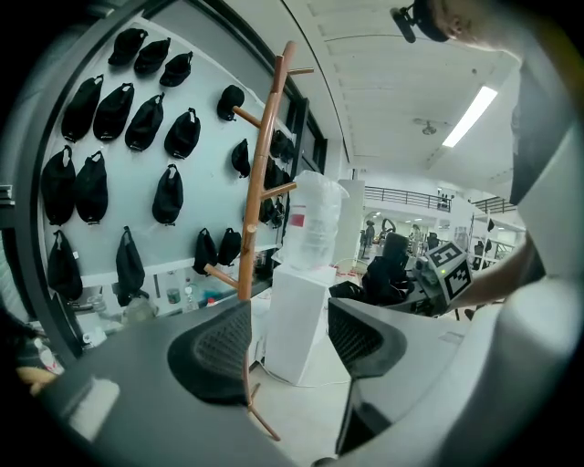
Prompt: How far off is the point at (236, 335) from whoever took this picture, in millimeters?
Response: 75 millimeters or so.

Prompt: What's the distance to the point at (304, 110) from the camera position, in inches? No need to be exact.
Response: Close to 52 inches.

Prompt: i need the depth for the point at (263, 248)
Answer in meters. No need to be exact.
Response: Roughly 1.26 meters.

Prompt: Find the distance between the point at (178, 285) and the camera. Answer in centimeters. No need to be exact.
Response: About 74 centimeters from the camera.

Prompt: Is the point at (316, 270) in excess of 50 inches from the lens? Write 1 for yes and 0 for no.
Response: 0

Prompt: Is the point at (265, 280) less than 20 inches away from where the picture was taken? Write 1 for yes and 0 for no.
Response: 0

